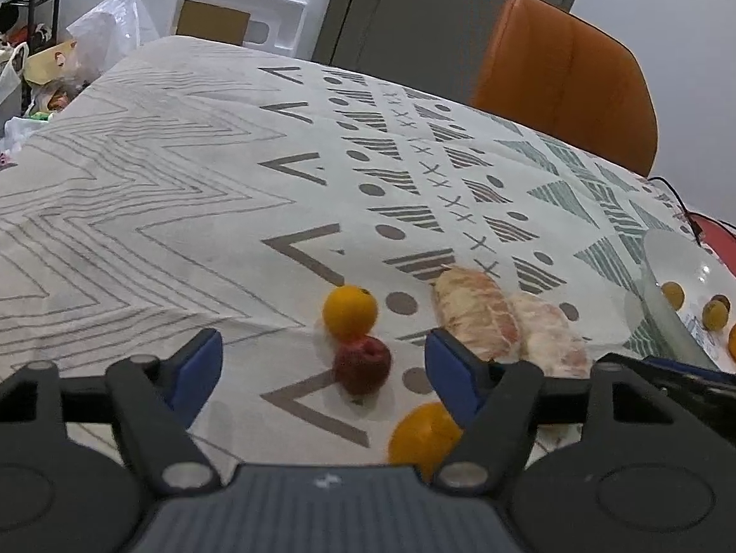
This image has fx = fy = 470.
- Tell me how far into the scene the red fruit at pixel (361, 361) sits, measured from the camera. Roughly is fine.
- 7 in
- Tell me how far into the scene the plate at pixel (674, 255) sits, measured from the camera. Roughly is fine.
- 13 in
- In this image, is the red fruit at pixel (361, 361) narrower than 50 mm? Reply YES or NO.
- YES
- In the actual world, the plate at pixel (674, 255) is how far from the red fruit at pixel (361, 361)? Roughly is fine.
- 13 in
